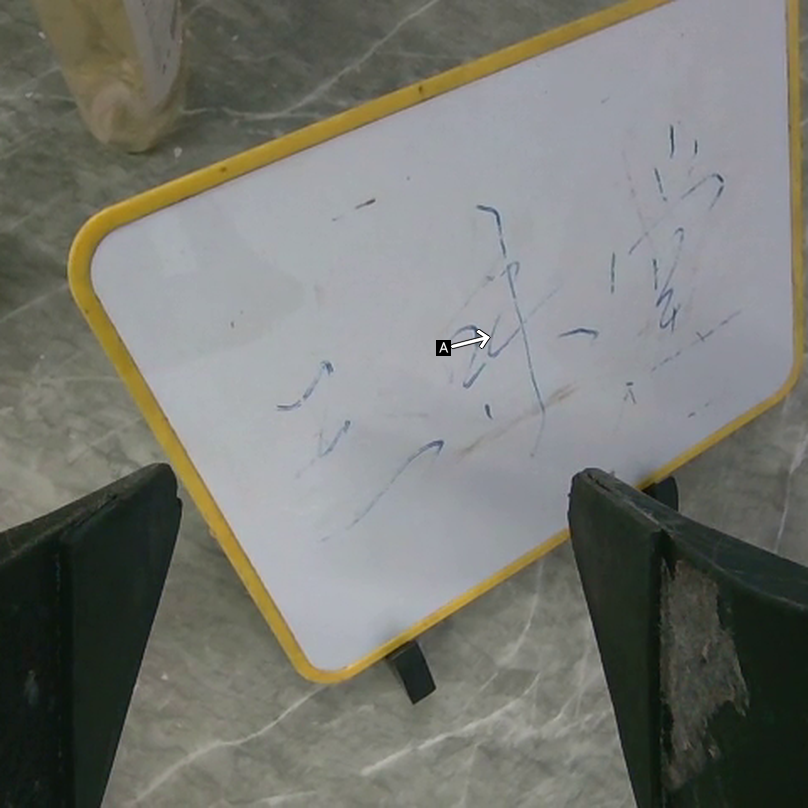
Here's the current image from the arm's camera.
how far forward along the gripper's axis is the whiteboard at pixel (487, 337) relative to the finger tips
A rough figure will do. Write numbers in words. Ten centimetres
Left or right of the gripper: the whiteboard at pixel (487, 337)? Right
